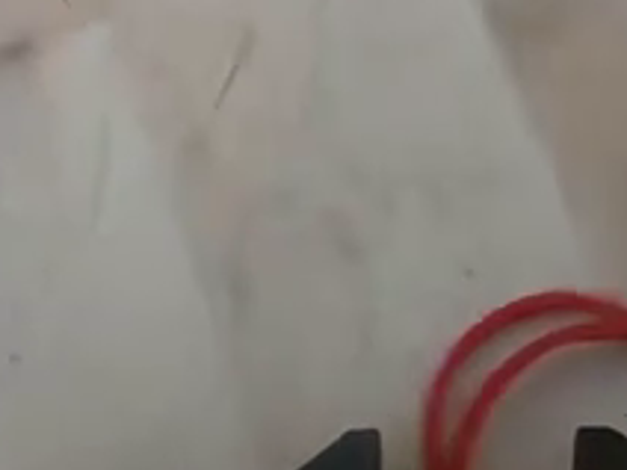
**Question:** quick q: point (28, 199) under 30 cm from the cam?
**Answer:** Yes.

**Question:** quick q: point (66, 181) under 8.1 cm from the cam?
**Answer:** No.

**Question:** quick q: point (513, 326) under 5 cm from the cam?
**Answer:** No.

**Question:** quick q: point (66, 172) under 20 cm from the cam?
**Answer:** Yes.

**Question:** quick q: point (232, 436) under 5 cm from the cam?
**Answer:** No.

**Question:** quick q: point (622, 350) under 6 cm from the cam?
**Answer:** No.

